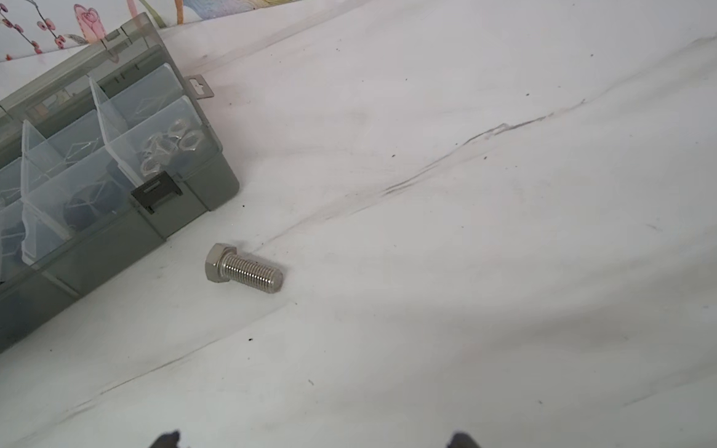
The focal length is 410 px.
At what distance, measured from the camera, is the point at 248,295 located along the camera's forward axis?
0.873 feet

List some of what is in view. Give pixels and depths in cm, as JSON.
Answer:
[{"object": "marble table", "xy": [564, 253], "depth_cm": 23.9}]

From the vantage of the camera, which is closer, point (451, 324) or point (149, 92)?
point (451, 324)

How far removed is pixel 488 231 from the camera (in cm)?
25.6

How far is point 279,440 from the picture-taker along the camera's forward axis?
0.701ft

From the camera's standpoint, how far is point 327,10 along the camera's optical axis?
0.443 meters

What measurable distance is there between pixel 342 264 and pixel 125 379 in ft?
0.512

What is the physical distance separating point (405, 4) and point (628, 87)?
0.690 ft

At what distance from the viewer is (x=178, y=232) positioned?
311mm

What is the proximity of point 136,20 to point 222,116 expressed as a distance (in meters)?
0.281

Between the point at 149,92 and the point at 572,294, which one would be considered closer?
the point at 572,294

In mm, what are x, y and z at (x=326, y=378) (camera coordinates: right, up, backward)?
(-19, -79, -227)

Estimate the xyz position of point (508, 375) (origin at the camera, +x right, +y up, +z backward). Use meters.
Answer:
(0.070, -0.068, -0.210)

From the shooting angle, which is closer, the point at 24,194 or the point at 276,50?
the point at 24,194

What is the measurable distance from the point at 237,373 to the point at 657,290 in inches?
8.71

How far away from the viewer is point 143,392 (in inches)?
9.58

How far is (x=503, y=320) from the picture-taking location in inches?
8.89

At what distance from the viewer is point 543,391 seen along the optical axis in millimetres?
204
